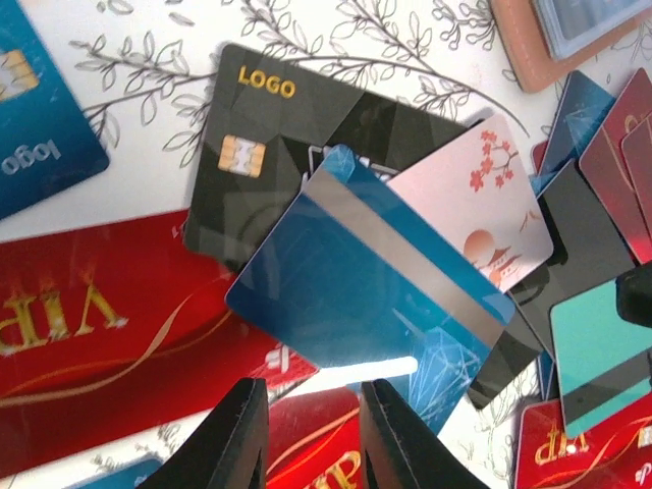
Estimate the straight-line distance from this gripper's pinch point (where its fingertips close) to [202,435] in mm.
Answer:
33

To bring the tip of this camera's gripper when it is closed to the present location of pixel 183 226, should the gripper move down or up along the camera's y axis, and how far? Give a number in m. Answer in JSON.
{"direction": "up", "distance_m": 0.039}

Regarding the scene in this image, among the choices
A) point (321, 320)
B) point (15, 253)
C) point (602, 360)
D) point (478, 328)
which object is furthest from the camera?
point (602, 360)

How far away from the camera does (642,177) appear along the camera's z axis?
0.18 meters

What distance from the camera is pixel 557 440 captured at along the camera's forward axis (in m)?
0.17

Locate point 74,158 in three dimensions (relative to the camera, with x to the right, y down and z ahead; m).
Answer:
(-0.058, -0.020, 0.099)

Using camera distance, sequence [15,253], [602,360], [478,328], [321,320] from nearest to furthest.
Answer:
[15,253] < [321,320] < [478,328] < [602,360]

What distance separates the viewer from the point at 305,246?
121mm

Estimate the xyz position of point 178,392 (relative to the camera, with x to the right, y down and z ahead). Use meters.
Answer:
(-0.038, 0.039, 0.113)

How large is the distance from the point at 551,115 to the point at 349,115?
0.08 m

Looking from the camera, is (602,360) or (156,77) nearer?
(156,77)

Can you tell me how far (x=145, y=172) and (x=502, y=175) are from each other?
0.11 meters

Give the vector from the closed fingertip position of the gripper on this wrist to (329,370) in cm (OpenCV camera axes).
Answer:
(0.3, 0.3, 3.4)

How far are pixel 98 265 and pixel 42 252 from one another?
0.040 feet

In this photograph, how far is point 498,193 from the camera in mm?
147

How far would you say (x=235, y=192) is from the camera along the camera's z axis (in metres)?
0.11

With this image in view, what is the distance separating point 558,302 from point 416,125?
0.09 metres

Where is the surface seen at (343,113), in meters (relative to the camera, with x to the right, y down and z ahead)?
(0.005, -0.037, 0.125)

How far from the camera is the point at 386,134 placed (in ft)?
0.43

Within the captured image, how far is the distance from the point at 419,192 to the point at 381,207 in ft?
0.05

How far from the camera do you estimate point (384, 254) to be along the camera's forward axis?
0.13 meters

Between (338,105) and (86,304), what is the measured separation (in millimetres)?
84

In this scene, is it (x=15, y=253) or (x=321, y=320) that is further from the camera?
(x=321, y=320)

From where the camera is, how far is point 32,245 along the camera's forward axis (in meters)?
0.10

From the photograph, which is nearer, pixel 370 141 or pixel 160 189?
pixel 160 189

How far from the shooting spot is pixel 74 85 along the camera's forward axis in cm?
9.8

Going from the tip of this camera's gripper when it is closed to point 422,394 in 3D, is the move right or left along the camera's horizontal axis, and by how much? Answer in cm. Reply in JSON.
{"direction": "right", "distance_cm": 3.3}
